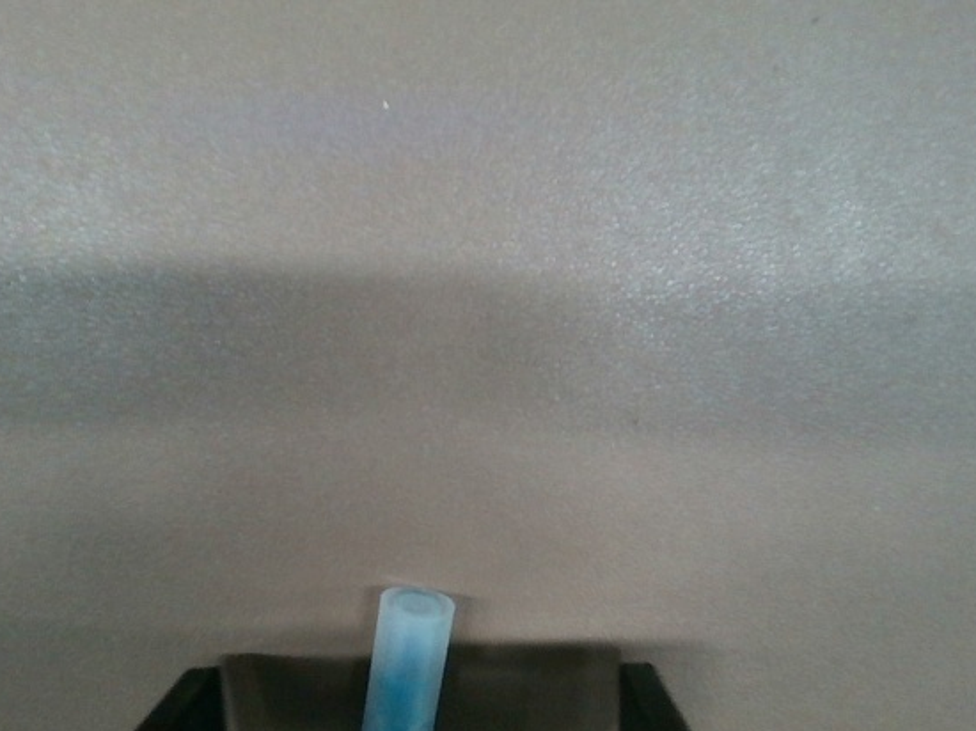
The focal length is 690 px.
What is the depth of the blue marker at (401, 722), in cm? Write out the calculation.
Actual size ≈ 1.5 cm
Endpoints: (363, 717), (433, 727)
Size in the image = sqrt((433 - 363)^2 + (727 - 717)^2) = 71 px
Distance from the camera = focal length * actual size / size in the image = 690 * 1.5 / 71 = 14.6 cm
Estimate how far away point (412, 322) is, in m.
0.130
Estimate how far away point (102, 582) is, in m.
0.140
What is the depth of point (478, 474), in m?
0.137
